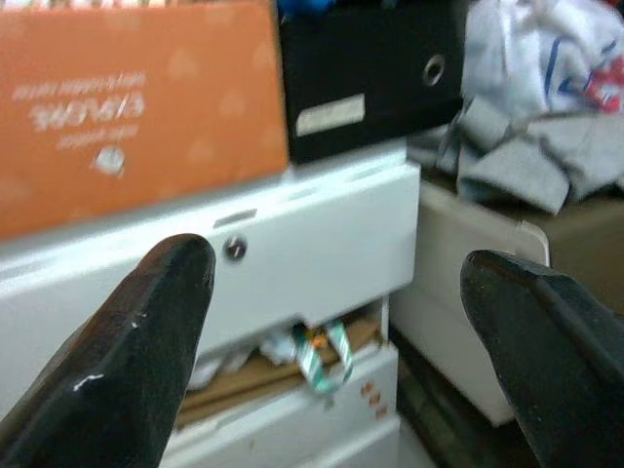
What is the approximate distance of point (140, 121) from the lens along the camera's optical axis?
0.28 metres

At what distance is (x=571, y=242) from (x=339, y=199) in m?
0.20

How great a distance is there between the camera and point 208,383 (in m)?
0.44

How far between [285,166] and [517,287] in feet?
0.94

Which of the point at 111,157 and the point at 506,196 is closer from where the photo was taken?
the point at 111,157

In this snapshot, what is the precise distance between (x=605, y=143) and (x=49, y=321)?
0.49 metres

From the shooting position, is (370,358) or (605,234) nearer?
(605,234)

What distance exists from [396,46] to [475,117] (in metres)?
0.10

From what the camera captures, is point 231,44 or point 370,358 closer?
point 231,44

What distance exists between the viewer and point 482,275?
0.09 m

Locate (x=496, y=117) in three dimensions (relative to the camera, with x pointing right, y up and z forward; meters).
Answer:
(0.179, 0.114, 0.383)

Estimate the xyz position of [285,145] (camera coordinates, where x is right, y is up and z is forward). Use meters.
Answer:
(-0.024, 0.077, 0.341)

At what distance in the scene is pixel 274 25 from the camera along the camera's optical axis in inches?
11.51

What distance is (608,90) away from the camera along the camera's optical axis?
0.44 metres

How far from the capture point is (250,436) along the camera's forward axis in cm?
49.0

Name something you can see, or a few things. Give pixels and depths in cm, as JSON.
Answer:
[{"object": "green ribbon", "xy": [323, 350], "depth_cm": 49.4}]

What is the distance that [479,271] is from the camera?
9.4 centimetres

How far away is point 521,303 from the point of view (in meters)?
0.08
